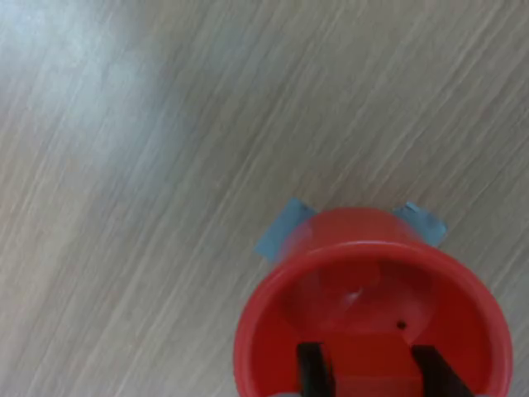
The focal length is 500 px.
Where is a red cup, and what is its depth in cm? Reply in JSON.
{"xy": [357, 281], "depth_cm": 24.0}
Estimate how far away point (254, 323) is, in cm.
17.6
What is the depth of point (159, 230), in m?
0.250
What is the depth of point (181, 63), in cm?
22.9
